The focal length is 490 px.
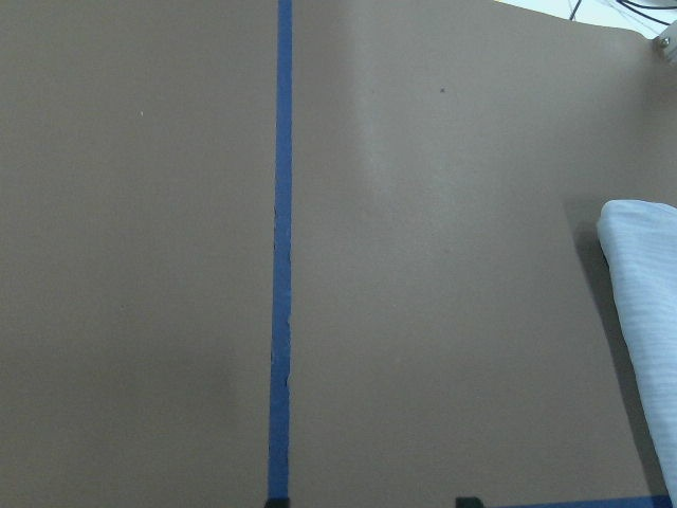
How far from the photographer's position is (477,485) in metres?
0.258

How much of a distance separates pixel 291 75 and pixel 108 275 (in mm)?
179

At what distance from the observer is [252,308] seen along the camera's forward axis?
26.2cm

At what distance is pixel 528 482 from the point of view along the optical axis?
26.7 centimetres

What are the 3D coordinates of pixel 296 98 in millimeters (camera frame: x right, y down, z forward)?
(-28, -105, 328)

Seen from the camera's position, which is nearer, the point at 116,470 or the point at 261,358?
the point at 116,470

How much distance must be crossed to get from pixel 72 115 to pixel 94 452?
0.182 m

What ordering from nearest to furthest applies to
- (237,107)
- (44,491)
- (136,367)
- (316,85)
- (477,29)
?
(44,491) → (136,367) → (237,107) → (316,85) → (477,29)

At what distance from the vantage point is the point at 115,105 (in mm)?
288

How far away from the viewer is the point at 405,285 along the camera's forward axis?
0.966 feet

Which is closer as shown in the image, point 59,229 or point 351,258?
point 59,229

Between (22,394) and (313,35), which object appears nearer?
(22,394)

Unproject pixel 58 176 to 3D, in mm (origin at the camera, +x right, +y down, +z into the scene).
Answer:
(-149, -43, 261)

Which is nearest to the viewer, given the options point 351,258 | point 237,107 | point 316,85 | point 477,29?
point 351,258

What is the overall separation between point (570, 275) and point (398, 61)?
198 millimetres

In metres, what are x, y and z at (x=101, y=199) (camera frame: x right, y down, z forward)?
(-0.127, -0.031, 0.263)

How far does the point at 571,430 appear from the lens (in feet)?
0.943

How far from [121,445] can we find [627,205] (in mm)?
344

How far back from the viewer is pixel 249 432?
237mm

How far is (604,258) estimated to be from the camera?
0.351m

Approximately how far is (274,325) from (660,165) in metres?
0.355

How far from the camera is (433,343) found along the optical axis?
0.933 ft

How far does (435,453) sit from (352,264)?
0.112 m
